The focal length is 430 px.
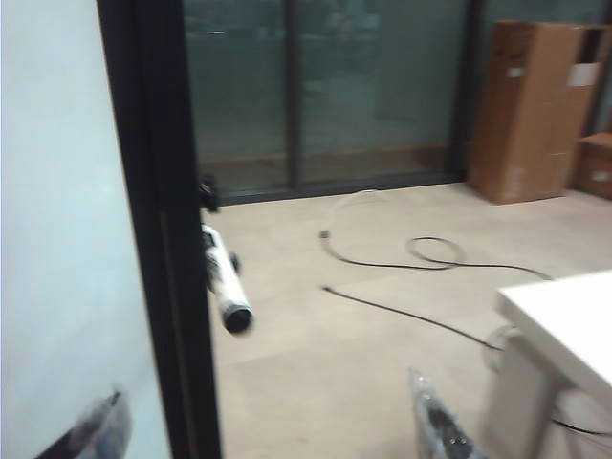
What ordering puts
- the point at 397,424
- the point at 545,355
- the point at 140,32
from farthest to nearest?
the point at 397,424 → the point at 545,355 → the point at 140,32

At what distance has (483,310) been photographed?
1705mm

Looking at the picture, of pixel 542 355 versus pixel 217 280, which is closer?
pixel 217 280

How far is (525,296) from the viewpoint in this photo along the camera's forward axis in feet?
1.416

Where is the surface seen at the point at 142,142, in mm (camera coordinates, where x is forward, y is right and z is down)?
(223, -87, -44)

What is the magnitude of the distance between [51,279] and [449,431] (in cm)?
23.3

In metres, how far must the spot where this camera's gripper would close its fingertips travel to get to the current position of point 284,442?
1.141

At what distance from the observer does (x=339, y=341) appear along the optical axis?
148.1 cm

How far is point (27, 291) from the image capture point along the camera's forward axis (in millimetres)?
241

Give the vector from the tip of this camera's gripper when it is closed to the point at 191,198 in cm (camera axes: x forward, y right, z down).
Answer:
(14.2, -5.7, -5.3)

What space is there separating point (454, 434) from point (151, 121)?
0.631ft

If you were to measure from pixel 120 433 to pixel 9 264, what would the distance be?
0.187 metres

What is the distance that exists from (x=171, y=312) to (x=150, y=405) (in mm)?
83

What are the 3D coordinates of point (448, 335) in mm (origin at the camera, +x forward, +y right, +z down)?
(1548, 488, 380)

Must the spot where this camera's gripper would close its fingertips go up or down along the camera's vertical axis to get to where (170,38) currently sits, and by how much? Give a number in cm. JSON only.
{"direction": "up", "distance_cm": 12.4}

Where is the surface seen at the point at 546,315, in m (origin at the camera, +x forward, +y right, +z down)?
(0.405, 0.218, 0.081)

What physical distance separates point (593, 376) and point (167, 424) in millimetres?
326

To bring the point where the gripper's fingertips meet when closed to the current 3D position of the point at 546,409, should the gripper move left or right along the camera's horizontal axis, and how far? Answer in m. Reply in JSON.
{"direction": "right", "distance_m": 0.230}

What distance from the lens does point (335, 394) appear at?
127.0 cm

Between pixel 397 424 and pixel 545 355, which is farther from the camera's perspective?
pixel 397 424

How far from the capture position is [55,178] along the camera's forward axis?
0.731 ft

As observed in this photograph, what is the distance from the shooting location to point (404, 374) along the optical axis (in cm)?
136.0

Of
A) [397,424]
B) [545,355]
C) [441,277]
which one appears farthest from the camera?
[441,277]

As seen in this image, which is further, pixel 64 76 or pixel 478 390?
pixel 478 390

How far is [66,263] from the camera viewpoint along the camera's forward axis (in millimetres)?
242

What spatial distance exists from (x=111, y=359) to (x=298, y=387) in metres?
1.083

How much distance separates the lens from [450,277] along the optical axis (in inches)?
75.61
